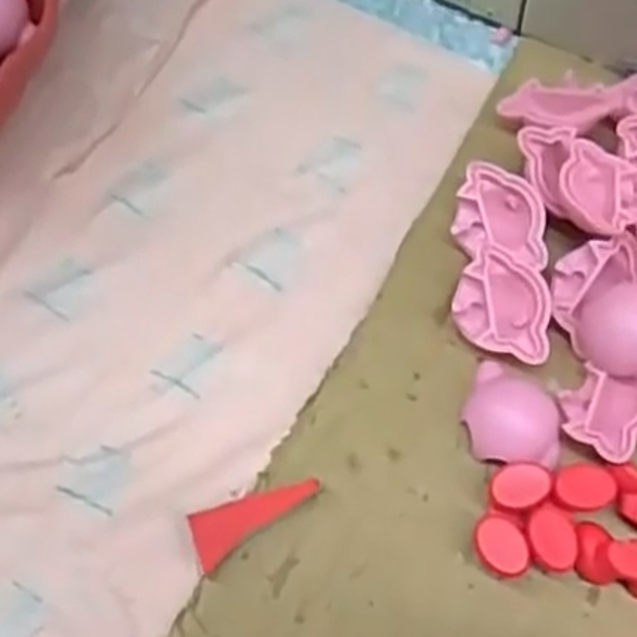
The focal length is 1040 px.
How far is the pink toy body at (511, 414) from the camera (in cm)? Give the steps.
Edge pixels: (493, 360), (494, 460)
Actual size ≈ 3.0 cm
Apparent size = √((494 − 493)² + (460 − 360)²) = 100 px
Distance = focal length × actual size ÷ apparent size = 1040 × 3.0 ÷ 100 = 31.2 cm
